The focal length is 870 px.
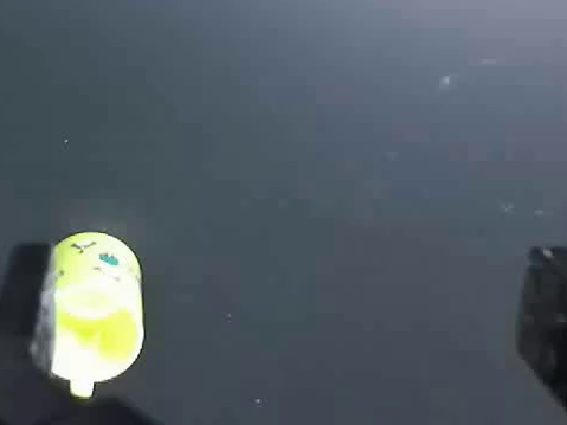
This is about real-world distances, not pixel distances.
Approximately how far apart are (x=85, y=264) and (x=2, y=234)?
9.7 cm

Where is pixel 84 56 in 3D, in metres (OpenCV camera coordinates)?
(-0.154, -0.122, 0.657)

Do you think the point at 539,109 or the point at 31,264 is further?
the point at 539,109

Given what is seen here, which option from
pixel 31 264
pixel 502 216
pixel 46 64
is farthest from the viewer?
pixel 502 216

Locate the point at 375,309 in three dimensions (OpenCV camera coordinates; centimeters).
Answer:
(7.8, 8.5, 79.4)

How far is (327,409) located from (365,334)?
0.280 feet

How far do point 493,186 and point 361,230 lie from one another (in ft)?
0.368

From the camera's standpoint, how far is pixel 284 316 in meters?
0.784

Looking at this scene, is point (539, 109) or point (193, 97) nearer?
point (193, 97)

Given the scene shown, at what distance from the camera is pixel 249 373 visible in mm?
803

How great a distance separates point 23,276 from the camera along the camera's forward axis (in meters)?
0.136

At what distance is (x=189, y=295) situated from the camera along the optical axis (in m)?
0.760

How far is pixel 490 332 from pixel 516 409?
0.297ft

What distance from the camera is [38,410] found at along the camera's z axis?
99 millimetres

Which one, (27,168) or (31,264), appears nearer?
(31,264)

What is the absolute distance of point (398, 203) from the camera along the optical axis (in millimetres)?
754

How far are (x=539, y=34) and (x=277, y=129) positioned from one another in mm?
212

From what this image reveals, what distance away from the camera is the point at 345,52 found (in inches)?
27.20

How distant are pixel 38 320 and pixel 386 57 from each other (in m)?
0.601

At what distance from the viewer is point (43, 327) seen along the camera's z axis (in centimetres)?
12.9

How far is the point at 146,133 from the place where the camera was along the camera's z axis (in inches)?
27.22

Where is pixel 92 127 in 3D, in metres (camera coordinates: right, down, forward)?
(-0.153, -0.068, 0.682)

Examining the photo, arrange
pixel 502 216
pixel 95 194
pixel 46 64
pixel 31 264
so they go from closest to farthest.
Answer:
pixel 31 264, pixel 46 64, pixel 95 194, pixel 502 216
